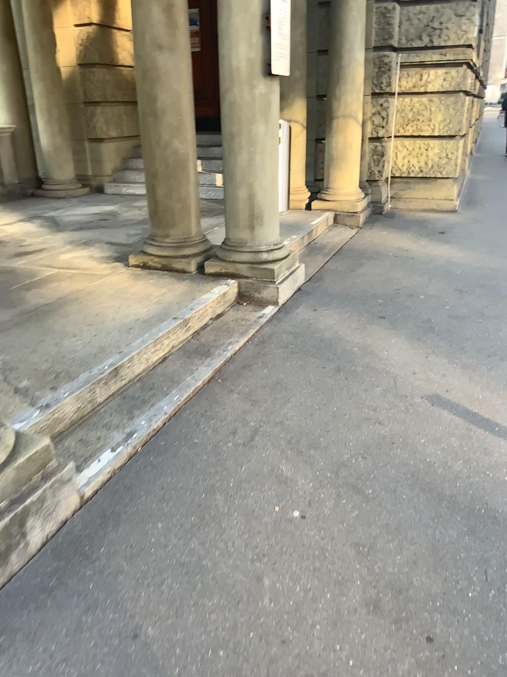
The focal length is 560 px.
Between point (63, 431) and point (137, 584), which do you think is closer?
point (137, 584)

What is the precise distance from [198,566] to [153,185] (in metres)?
3.18

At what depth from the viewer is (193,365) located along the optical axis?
3.15 metres

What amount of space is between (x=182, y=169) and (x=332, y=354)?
1920mm

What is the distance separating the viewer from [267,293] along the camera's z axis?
4145mm

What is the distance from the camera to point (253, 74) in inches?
149

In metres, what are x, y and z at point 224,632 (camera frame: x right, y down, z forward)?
(-0.08, 0.88, 1.65)

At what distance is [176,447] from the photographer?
2488 mm

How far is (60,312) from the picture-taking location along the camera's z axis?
11.4 feet

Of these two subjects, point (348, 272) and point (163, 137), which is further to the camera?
point (348, 272)

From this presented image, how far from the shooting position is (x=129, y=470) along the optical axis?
2320 mm

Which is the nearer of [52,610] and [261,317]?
[52,610]

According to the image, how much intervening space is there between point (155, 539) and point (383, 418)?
4.15 ft

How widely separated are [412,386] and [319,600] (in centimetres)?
152

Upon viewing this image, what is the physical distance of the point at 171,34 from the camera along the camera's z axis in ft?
13.0

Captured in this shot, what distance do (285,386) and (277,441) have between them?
510 mm

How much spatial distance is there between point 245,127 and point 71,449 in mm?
2625

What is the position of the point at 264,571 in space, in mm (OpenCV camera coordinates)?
(38, 791, 1858)

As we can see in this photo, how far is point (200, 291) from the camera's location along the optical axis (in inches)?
155

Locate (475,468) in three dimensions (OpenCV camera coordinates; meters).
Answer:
(0.93, 0.57, 2.35)

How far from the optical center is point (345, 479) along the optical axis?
2.30 meters

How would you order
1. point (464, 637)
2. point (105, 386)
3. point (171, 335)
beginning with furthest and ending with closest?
1. point (171, 335)
2. point (105, 386)
3. point (464, 637)

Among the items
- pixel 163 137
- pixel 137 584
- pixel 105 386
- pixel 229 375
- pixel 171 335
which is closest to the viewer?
pixel 137 584
